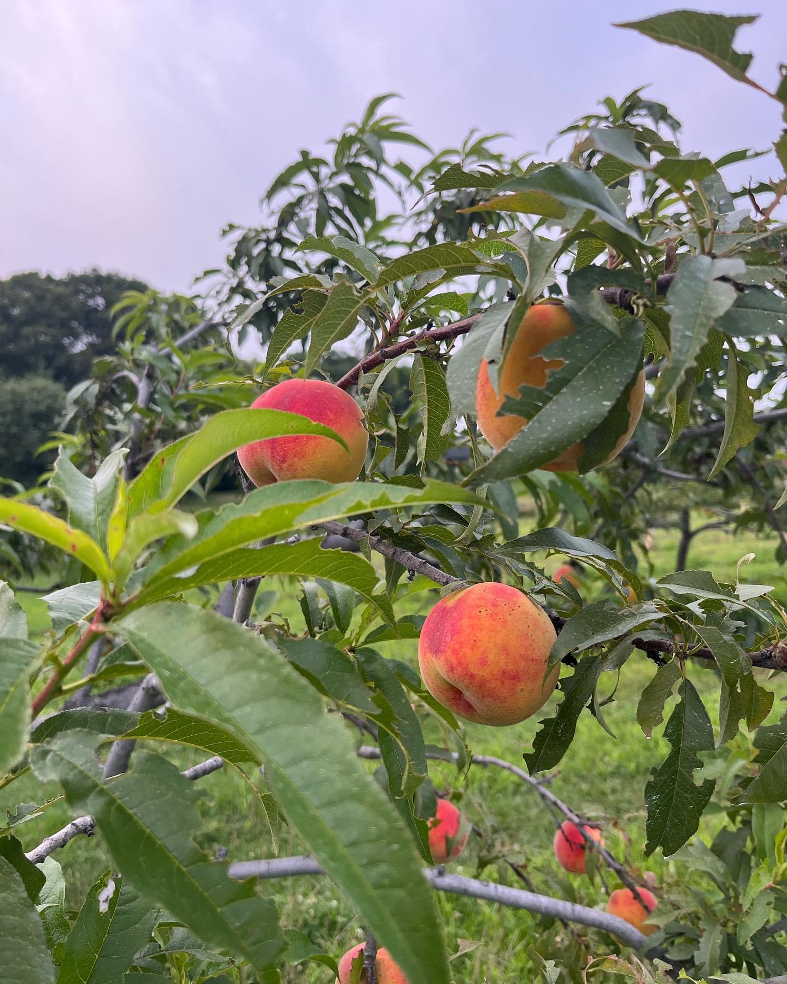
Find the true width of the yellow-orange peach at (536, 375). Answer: 2.9 inches
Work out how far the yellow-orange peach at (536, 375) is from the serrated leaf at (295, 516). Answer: 5.6 inches
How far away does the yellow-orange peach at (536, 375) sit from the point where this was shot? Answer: 13.0 inches
